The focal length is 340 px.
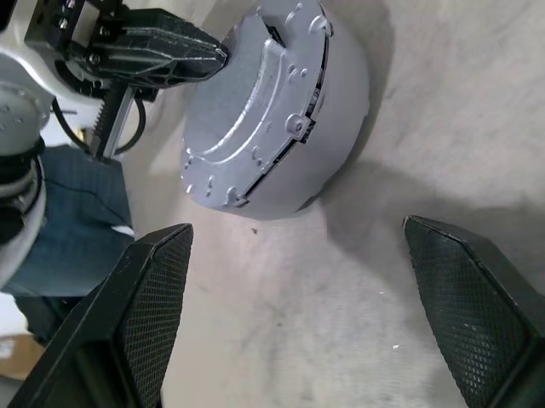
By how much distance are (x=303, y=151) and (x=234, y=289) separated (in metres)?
0.083

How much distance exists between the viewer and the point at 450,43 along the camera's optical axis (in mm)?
101

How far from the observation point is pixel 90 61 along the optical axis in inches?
6.05

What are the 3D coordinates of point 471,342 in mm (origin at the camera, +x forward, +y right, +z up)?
(69, 42, -29)

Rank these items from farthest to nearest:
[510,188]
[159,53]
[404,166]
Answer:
[159,53] > [404,166] > [510,188]

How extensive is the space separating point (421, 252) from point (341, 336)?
0.044 meters

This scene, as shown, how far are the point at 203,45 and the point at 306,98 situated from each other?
2.15 inches

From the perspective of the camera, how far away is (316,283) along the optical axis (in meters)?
0.126

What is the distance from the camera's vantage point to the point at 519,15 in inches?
3.48

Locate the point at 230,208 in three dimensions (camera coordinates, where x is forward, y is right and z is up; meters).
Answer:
(0.128, -0.014, -0.002)

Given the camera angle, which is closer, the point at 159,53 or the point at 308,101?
the point at 308,101

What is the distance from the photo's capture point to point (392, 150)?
10.9 centimetres

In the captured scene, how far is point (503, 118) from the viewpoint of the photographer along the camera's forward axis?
8.7cm

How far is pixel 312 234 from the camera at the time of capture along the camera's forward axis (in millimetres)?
130

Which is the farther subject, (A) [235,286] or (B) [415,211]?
(A) [235,286]

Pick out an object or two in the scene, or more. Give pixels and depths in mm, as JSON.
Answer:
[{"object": "motor housing", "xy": [328, 127], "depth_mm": 109}]

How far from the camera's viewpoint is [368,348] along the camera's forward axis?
0.348ft

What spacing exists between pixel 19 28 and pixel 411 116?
0.175m
